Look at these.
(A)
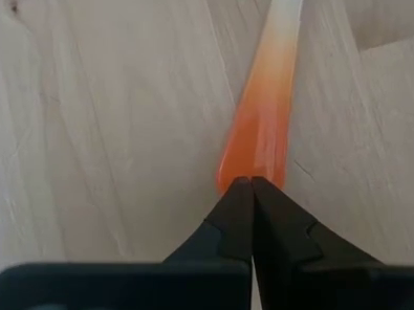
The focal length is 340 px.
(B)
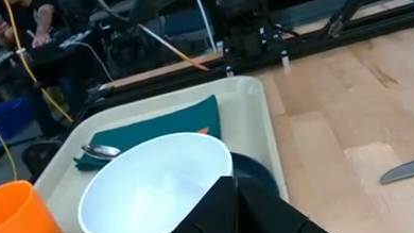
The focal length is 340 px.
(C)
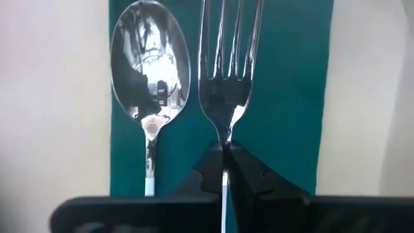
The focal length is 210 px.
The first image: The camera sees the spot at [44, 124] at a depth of 11.1 centimeters.
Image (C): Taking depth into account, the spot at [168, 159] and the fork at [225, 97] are 5.1 centimeters apart.
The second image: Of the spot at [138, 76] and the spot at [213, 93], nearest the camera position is the spot at [213, 93].
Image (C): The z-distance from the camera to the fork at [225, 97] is 11.6 centimeters.
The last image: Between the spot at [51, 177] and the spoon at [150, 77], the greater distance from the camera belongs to the spot at [51, 177].
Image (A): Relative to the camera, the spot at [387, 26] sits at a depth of 10.4 centimeters.
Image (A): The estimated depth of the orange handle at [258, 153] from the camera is 10.8 centimeters.
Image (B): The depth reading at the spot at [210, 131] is 50.0 centimeters.
